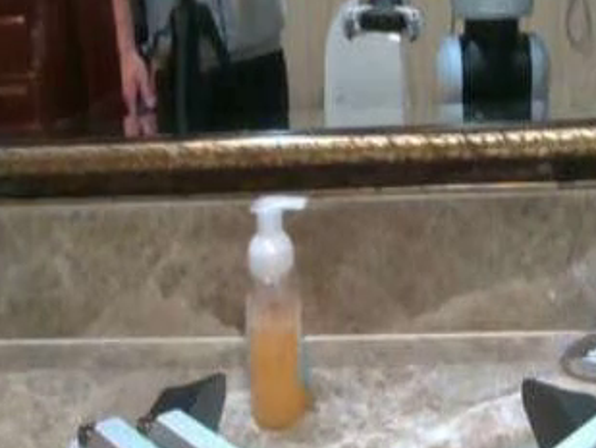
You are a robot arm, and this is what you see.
Of the point at x=282, y=331 and the point at x=0, y=335, the more distant from the viewpoint is the point at x=0, y=335.
From the viewpoint, the point at x=27, y=323 is farther than the point at x=573, y=352 by approximately 103 millimetres.
Along the camera's viewing axis, the point at x=205, y=250 is 606 millimetres out.
From where the picture was taken, the point at x=215, y=174 is about 590 millimetres away.
Measured in 3D, the distance from the point at x=573, y=352 to the point at x=205, y=250 is 342 millimetres.
By my estimate, the point at x=141, y=226 is 609 millimetres from the camera.
The 3D distance between the point at x=215, y=174 and the point at x=0, y=335 comes to 255 millimetres.
